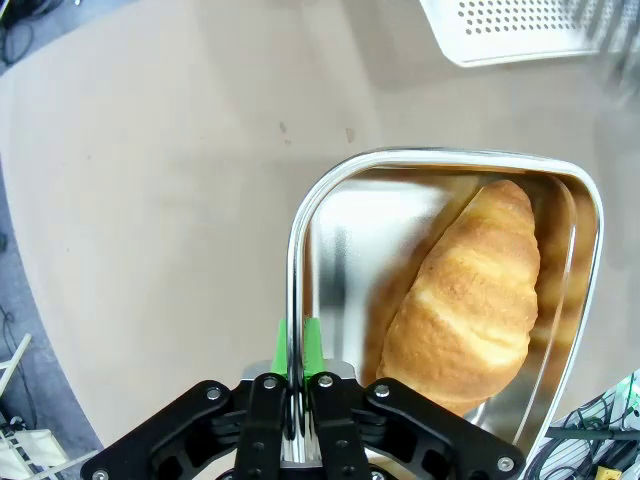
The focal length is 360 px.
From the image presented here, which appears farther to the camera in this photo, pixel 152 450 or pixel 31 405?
pixel 31 405

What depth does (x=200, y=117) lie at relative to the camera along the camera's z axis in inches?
11.42

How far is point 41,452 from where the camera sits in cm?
119.9

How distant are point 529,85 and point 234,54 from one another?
0.927 feet

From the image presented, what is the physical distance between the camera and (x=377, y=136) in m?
0.297

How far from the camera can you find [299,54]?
0.925 feet

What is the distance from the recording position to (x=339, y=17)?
27.5 centimetres

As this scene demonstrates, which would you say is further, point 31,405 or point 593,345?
point 31,405

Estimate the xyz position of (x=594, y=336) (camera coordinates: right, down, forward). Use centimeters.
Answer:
(35.1, 11.1, 34.6)

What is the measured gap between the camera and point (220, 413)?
0.320ft

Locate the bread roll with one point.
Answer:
[470,290]

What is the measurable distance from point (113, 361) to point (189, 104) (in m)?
0.270

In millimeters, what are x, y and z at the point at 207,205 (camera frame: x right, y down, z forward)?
(-91, -37, 305)

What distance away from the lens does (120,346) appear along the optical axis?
32.9cm

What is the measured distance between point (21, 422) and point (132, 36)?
6.762ft

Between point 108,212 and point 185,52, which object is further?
point 108,212

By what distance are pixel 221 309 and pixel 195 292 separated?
2.9 centimetres

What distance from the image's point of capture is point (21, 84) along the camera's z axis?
0.271 m
